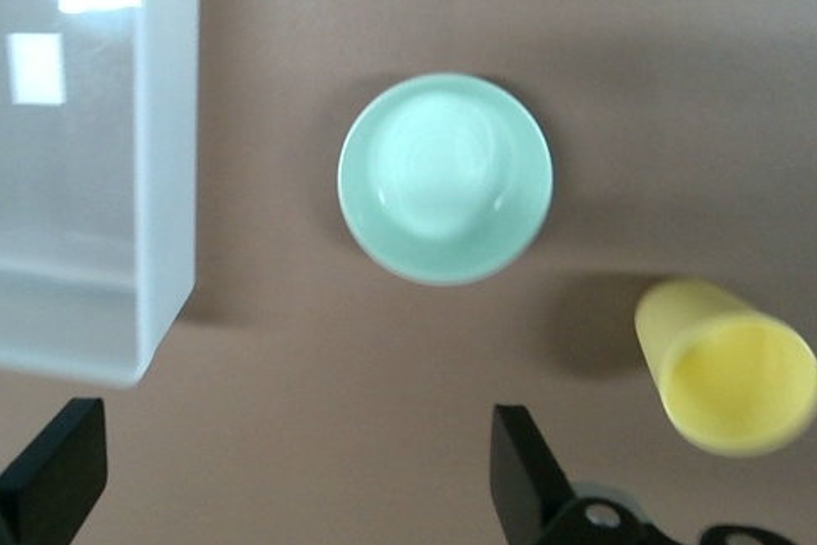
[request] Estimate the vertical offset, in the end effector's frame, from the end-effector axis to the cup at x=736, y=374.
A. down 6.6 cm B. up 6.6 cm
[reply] A
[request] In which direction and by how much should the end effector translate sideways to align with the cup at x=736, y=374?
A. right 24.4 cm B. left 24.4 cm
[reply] A
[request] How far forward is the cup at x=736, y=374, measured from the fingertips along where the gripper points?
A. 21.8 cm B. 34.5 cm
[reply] A
